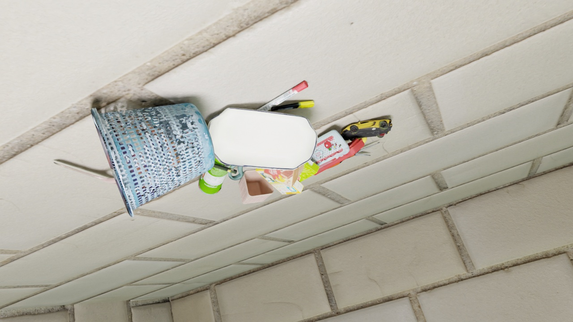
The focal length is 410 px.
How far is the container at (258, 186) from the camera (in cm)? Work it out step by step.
Opposite edges: (239, 188), (273, 188)
Real size ≈ 11.1 cm
Size in pixels = 273 − 239 = 34 px
Distance = focal length × real size / size in pixels = 410 × 11.1 / 34 = 133.9 cm
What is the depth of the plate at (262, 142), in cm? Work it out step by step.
Opposite edges: (209, 132), (316, 143)
Real size ≈ 26.1 cm
Size in pixels = √((316 − 209)² + (143 − 132)²) = 108 px
Distance = focal length × real size / size in pixels = 410 × 26.1 / 108 = 99.1 cm
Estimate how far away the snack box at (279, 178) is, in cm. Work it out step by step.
Opposite edges: (255, 170), (302, 168)
Real size ≈ 14.7 cm
Size in pixels = √((302 − 255)² + (170 − 168)²) = 47 px
Distance = focal length × real size / size in pixels = 410 × 14.7 / 47 = 128.2 cm
